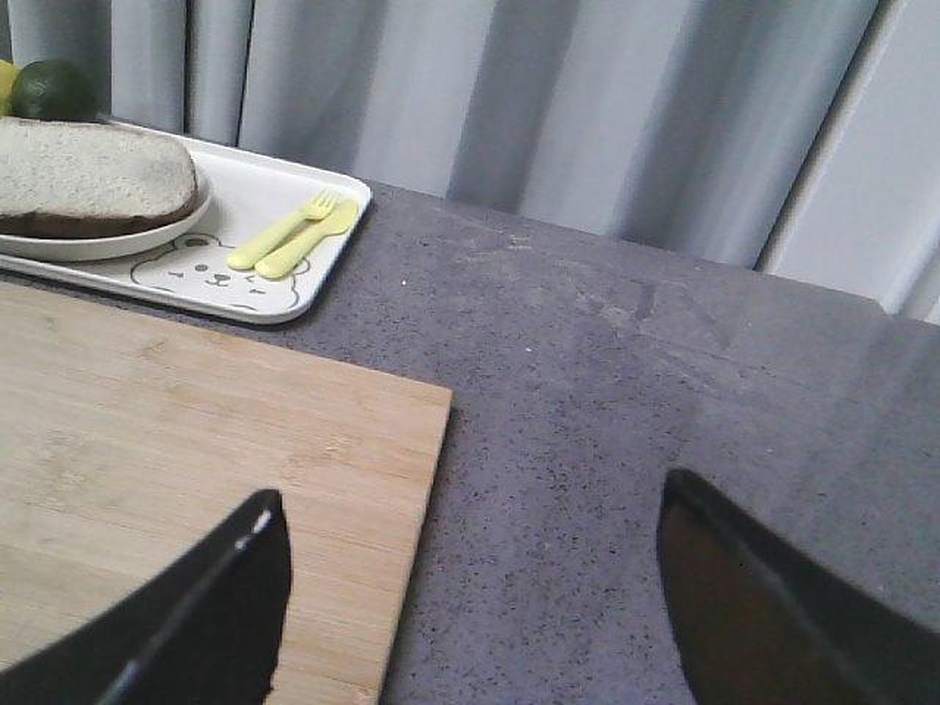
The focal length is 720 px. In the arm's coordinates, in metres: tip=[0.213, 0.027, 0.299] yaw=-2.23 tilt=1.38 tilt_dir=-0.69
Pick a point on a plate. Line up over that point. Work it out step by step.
Plate: at (96, 248)
Where the gripper would land: below the image
Error right in the image ~ -0.227 m
Error up in the image ~ 0.354 m
Image right, in the arm's axes = (cos(yaw), sin(yaw)) = (cos(-2.23), sin(-2.23)) = (-0.612, -0.790)
Image up, in the arm's axes = (-sin(yaw), cos(yaw)) = (0.790, -0.612)
Move = error right * image right + error up * image up = -0.227 * (-0.612, -0.790) + 0.354 * (0.790, -0.612) = (0.419, -0.037) m
Target = tip + move = (0.213, 0.027) + (0.419, -0.037) = (0.632, -0.010) m
Length of the move = sqrt(0.419**2 + (-0.037)**2) = 0.421 m
Lined up already (within 0.02 m)? 0.421 >= 0.02, so no
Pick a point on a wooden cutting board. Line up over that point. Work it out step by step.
Wooden cutting board: at (144, 425)
Where the gripper would land: below the image
Error right in the image ~ -0.140 m
Error up in the image ~ 0.204 m
Image right, in the arm's axes = (cos(yaw), sin(yaw)) = (cos(-2.23), sin(-2.23)) = (-0.612, -0.790)
Image up, in the arm's axes = (-sin(yaw), cos(yaw)) = (0.790, -0.612)
Move = error right * image right + error up * image up = -0.140 * (-0.612, -0.790) + 0.204 * (0.790, -0.612) = (0.247, -0.014) m
Target = tip + move = (0.213, 0.027) + (0.247, -0.014) = (0.460, 0.013) m
Length of the move = sqrt(0.247**2 + (-0.014)**2) = 0.247 m
Lined up already (within 0.02 m)? 0.247 >= 0.02, so no
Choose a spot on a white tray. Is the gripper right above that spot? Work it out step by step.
White tray: at (184, 272)
Where the gripper would land: below the image
Error right in the image ~ -0.178 m
Error up in the image ~ 0.375 m
Image right, in the arm's axes = (cos(yaw), sin(yaw)) = (cos(-2.23), sin(-2.23)) = (-0.612, -0.790)
Image up, in the arm's axes = (-sin(yaw), cos(yaw)) = (0.790, -0.612)
Move = error right * image right + error up * image up = -0.178 * (-0.612, -0.790) + 0.375 * (0.790, -0.612) = (0.405, -0.089) m
Target = tip + move = (0.213, 0.027) + (0.405, -0.089) = (0.618, -0.062) m
Length of the move = sqrt(0.405**2 + (-0.089)**2) = 0.415 m
Lined up (within 0.02 m)? 0.415 >= 0.02, so no
